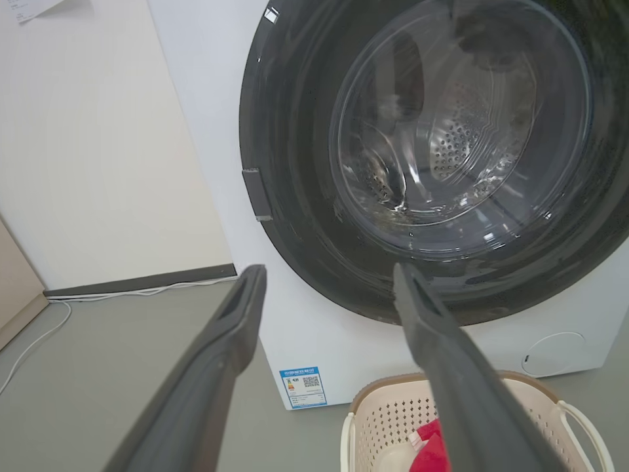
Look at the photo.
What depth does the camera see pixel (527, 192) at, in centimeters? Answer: It's 42.4 centimeters away.
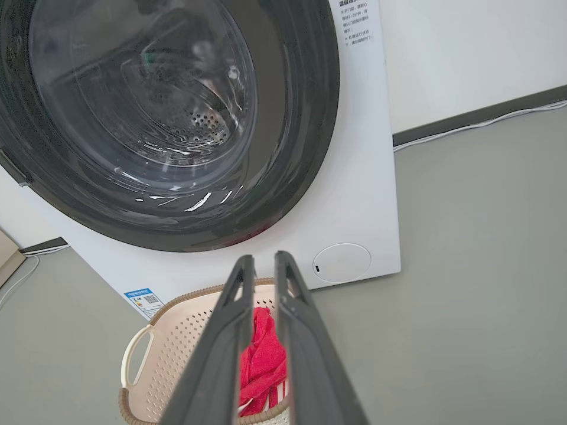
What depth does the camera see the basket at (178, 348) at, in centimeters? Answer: It's 52.2 centimeters away.
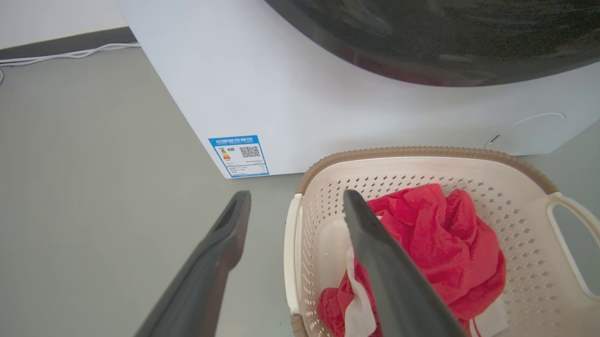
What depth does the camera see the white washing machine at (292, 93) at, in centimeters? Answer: It's 27.1 centimeters away.
